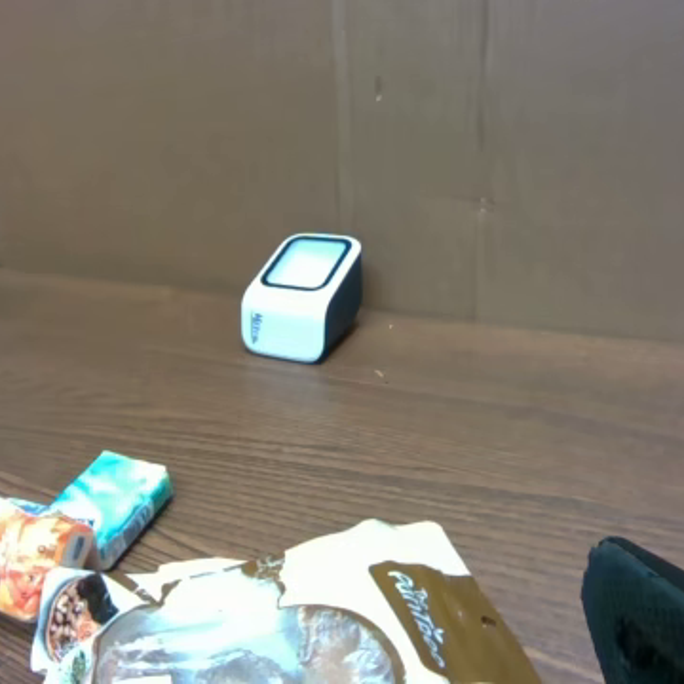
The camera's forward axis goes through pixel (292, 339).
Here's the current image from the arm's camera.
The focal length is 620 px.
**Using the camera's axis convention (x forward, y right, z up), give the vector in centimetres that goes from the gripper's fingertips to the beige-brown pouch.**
(19.1, 5.2, -8.6)

